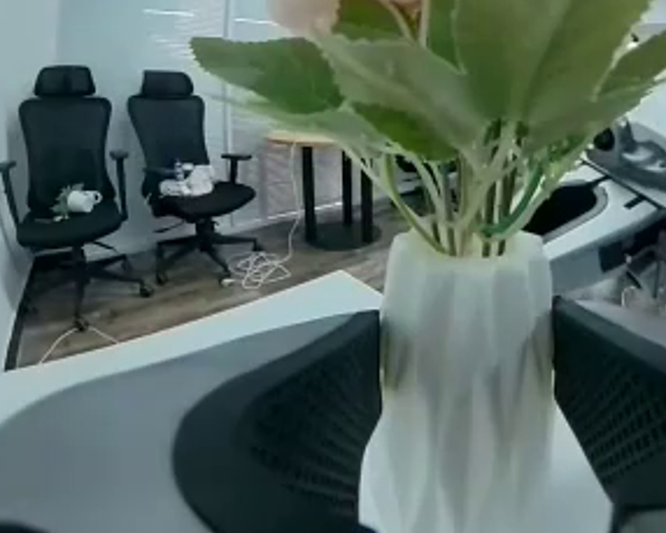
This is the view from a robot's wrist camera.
- distance from camera to the spot at [259, 280]?
- About 212 cm.
- Checking: how far is the spot at [299, 320] from my camera right now?
- About 43 cm.
- What's the distance from my viewpoint to the spot at [178, 238]?
- About 241 cm.
- Does the camera see the spot at [257, 185] at a greater distance than the spot at [364, 308]?
- Yes.
